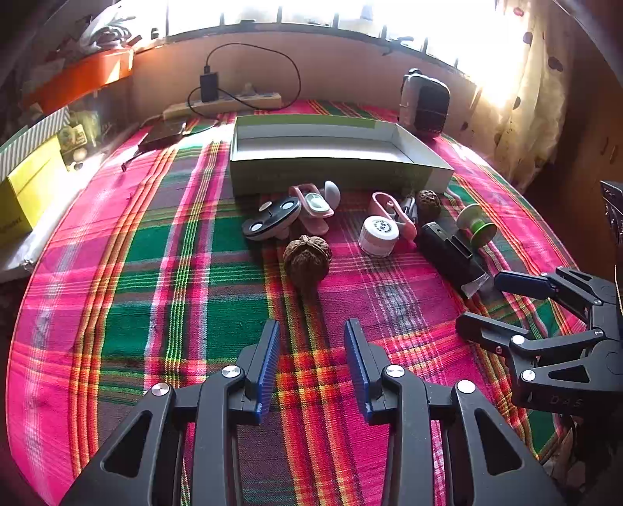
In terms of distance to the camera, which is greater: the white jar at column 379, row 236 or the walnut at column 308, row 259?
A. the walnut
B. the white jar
B
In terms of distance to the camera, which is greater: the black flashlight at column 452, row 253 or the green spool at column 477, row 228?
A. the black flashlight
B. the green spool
B
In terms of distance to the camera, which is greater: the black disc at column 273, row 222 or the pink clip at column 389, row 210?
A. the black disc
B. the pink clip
B
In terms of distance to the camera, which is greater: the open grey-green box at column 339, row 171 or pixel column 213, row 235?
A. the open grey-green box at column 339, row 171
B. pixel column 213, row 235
A
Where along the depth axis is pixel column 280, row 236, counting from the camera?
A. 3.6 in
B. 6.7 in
B
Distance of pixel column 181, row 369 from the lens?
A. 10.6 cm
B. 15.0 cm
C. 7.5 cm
A
